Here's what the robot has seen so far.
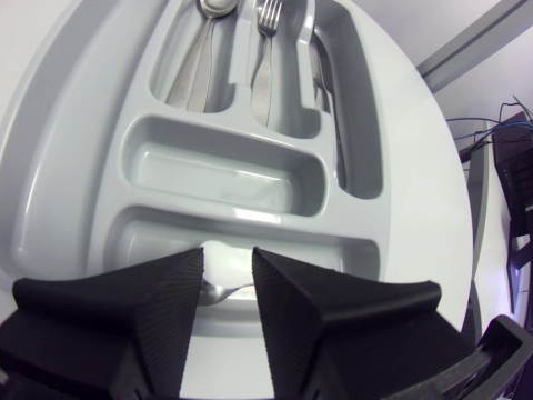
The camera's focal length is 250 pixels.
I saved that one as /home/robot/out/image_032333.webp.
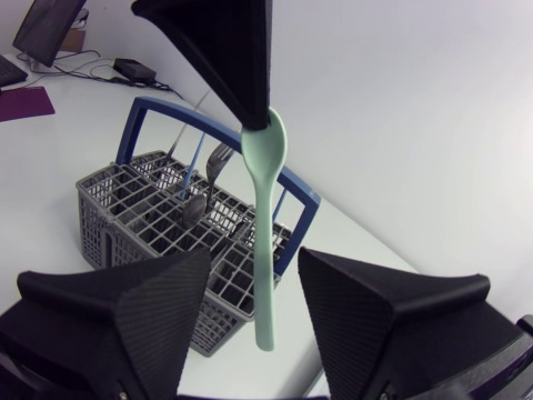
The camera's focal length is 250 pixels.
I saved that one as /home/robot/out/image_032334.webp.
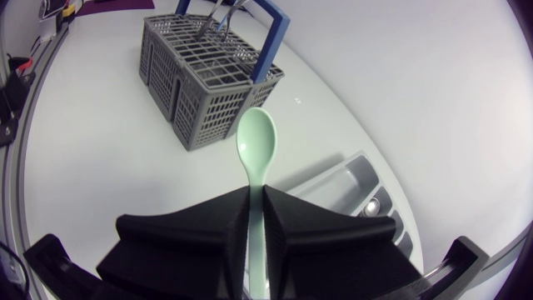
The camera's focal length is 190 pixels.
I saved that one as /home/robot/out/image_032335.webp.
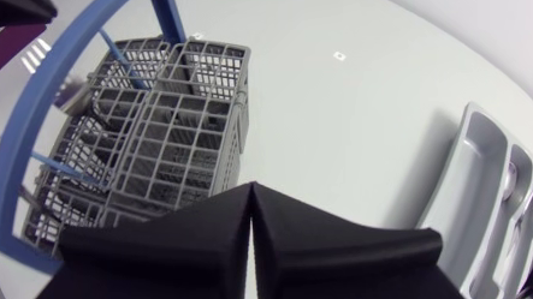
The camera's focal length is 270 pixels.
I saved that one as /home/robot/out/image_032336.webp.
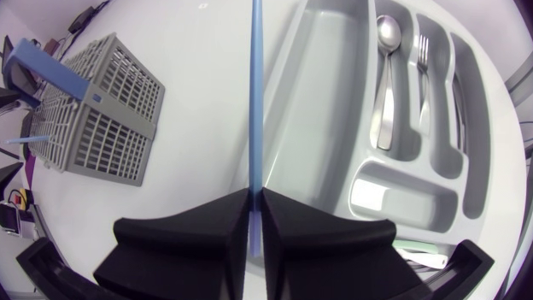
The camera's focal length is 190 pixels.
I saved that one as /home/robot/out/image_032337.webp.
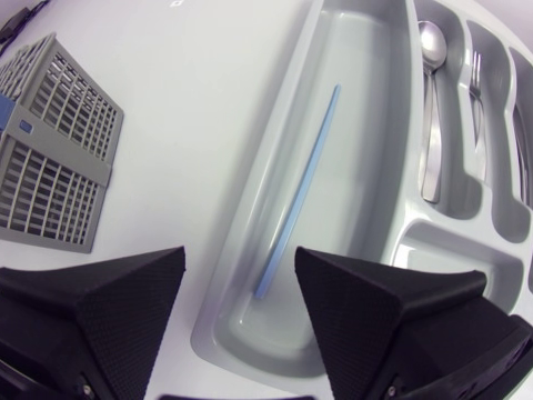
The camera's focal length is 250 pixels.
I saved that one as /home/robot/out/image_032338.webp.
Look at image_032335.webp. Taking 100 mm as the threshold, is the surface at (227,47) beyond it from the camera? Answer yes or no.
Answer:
yes
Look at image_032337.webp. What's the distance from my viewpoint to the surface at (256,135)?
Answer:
I'd estimate 92 mm.
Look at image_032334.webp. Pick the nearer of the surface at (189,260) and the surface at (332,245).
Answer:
The surface at (189,260) is in front.
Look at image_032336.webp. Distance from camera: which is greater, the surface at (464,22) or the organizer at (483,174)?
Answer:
The surface at (464,22) is further away.
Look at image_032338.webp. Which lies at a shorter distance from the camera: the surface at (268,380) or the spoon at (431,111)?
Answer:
The closer one is the surface at (268,380).
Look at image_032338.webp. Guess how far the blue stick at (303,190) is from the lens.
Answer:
It's roughly 176 mm from the lens.
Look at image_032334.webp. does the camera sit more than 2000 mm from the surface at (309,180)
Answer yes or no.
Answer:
no
